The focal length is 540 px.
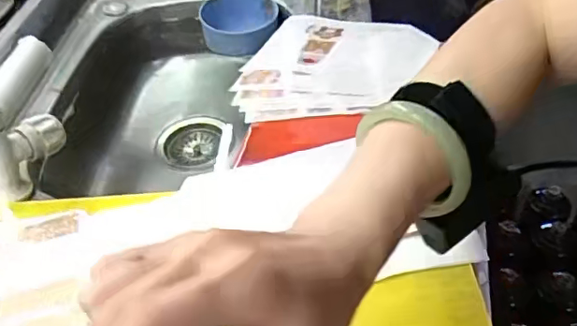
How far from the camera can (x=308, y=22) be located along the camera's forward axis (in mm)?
704

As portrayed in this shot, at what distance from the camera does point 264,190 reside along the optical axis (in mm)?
500

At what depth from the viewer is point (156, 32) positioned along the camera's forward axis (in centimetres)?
84.7

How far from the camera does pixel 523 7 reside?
33.3 centimetres

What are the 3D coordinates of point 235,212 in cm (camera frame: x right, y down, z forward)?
(-4.9, 4.5, 49.1)

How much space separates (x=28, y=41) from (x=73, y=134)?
221 millimetres

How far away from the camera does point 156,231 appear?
18.45 inches

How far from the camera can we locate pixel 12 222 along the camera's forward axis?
48.3 centimetres

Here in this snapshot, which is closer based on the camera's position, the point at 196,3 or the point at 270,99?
the point at 270,99

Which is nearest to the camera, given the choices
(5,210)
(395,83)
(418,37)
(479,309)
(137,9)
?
(479,309)

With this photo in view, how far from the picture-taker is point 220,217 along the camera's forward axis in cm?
48.7

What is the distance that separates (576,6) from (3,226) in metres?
0.481

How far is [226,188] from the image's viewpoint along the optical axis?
49.6 centimetres

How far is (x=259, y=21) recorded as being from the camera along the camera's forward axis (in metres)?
0.793

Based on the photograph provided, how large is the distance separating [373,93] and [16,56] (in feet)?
1.493

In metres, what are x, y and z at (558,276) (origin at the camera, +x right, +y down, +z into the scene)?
(0.464, 0.195, 0.916)

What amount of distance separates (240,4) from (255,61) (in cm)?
20.8

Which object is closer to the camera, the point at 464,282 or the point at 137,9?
the point at 464,282

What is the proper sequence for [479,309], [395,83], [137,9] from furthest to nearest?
[137,9]
[395,83]
[479,309]

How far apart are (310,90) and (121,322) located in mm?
442

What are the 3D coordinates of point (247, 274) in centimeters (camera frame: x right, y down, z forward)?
(-1.5, 4.2, 19.9)

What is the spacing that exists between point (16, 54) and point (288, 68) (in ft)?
1.156

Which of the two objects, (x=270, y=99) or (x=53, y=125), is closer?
(x=53, y=125)
